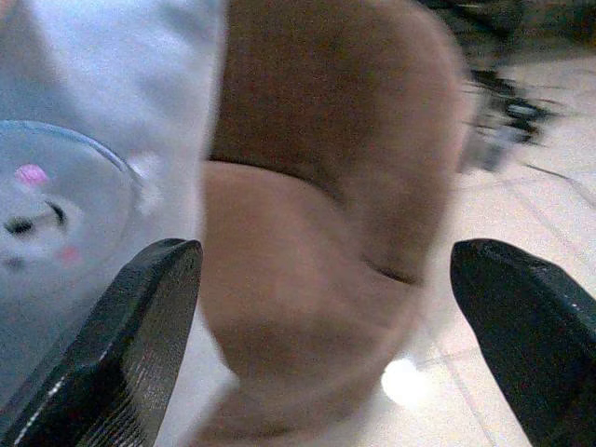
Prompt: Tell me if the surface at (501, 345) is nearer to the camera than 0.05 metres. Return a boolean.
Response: False

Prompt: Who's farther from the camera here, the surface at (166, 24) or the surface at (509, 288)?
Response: The surface at (166, 24)

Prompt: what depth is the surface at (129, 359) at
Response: 0.06 metres

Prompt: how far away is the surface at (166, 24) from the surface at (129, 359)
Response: 0.13 metres

